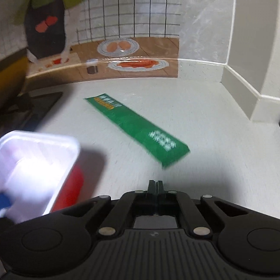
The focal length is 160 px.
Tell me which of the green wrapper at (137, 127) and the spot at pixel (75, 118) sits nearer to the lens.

green wrapper at (137, 127)

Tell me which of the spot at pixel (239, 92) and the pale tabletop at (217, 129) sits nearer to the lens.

pale tabletop at (217, 129)

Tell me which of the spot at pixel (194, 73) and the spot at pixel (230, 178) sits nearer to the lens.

spot at pixel (230, 178)

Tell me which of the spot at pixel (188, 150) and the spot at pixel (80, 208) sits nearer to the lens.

spot at pixel (80, 208)

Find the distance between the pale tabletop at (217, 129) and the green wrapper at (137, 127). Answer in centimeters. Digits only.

13.9

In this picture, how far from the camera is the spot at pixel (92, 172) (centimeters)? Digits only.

20.6

